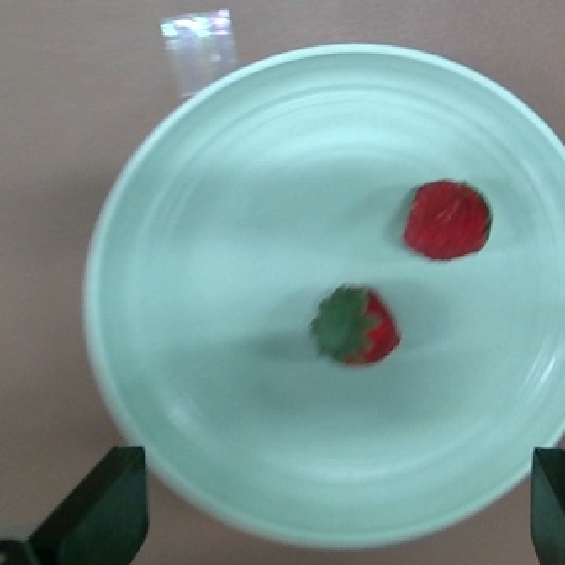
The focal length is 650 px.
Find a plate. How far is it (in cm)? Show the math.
Pixel: (177, 461)
Opposite edges: (348, 46), (348, 547)
Span in pixels = 547 - 46 = 501 px
Actual span ≈ 19.6 cm
Depth = focal length × actual span / span in pixels = 650 × 19.6 / 501 = 25.4 cm
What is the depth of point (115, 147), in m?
0.25
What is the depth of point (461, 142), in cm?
25.3
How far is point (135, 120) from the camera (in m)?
0.25
